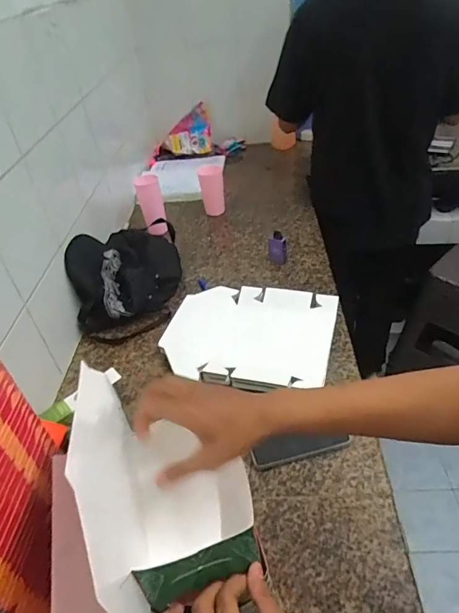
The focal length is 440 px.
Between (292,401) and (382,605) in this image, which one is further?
(382,605)

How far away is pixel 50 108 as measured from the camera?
43.60 inches

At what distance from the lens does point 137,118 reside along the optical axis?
1920 mm

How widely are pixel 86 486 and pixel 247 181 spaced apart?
1378mm

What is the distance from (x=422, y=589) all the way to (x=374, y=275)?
1169 mm

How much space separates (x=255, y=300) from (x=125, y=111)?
1.296m

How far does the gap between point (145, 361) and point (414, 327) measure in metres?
1.453

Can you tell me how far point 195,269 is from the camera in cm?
120.1

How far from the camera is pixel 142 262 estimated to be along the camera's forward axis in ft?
3.474

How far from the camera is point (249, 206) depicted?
1447 mm

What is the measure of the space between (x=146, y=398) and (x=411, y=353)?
1734 millimetres

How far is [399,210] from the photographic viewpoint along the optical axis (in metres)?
1.664

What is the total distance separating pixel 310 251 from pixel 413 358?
1.037 m

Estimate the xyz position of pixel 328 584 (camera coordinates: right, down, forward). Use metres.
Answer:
(0.132, 0.369, 0.582)

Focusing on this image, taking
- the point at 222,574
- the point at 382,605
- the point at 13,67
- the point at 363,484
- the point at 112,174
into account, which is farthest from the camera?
the point at 112,174

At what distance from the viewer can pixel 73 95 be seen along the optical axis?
43.76 inches

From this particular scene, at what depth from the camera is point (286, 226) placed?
1295 millimetres

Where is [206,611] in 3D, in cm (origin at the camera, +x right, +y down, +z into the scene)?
(-1.9, 26.1, 37.6)

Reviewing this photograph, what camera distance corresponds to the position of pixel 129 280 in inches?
40.48

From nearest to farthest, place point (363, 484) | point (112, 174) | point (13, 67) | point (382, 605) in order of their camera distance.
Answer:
point (382, 605)
point (363, 484)
point (13, 67)
point (112, 174)

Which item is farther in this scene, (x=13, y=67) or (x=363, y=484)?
(x=13, y=67)

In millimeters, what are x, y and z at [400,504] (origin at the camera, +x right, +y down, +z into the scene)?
(562, 649, 1437)

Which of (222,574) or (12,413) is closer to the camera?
(222,574)
